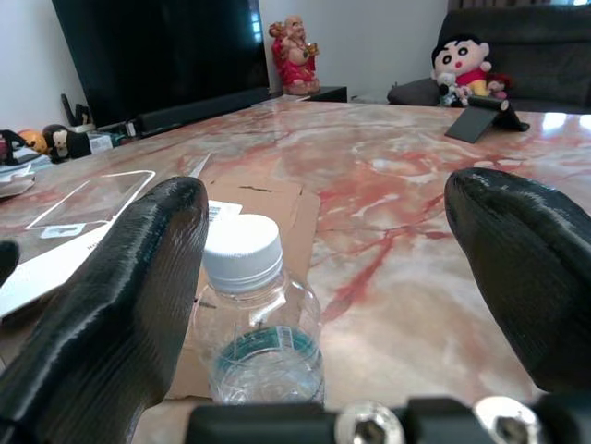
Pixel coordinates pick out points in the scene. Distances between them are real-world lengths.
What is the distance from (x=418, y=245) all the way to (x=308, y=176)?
0.739ft

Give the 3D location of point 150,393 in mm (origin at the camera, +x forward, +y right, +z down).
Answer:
(66, -25, 31)

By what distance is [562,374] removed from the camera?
64 mm

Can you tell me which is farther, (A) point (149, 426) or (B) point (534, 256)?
(A) point (149, 426)

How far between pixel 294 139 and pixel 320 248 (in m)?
0.406

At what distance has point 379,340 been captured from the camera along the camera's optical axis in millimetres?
247

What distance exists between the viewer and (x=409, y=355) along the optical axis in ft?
0.767

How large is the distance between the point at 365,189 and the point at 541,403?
42.2 centimetres

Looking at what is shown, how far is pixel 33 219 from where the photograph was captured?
1.630 ft

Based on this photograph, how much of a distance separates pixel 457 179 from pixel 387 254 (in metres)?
0.248

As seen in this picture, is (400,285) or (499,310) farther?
(400,285)

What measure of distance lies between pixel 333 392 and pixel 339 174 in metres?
0.349

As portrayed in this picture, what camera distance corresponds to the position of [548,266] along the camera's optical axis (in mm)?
63

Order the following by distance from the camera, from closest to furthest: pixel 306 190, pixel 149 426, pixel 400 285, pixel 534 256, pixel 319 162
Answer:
pixel 534 256, pixel 149 426, pixel 400 285, pixel 306 190, pixel 319 162

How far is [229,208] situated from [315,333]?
0.247 m

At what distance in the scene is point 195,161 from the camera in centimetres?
66.3

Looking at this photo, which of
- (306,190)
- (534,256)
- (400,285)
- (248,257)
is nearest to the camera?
(534,256)

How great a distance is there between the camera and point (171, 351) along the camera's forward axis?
0.236 ft

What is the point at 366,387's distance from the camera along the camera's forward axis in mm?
218

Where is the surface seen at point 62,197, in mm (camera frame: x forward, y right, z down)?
(564, -346, -28)

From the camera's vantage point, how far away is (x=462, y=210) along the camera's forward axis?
91 mm

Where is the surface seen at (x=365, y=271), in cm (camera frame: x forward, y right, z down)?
(31.7, 6.0, 4.6)
